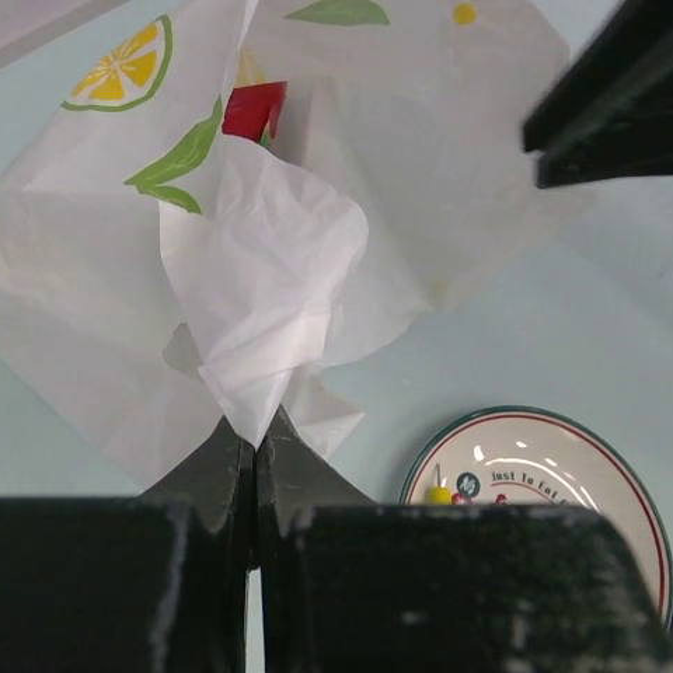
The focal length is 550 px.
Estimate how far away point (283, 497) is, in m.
0.08
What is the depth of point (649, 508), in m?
0.39
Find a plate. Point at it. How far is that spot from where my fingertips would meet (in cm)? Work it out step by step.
Where the fingertips would meet: pixel (254, 404), depth ≈ 14.9 cm
Plate: pixel (504, 454), depth ≈ 40.5 cm
Forward = object depth - fingertip depth = 40.5 - 14.9 = 25.6 cm
Right of the fingertips ≈ 18.2 cm
Down from the fingertips ≈ 6.9 cm
Distance = sqrt(forward^2 + right^2 + down^2) = sqrt(25.6^2 + 18.2^2 + 6.9^2) = 32.2 cm
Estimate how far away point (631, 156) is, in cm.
18.7
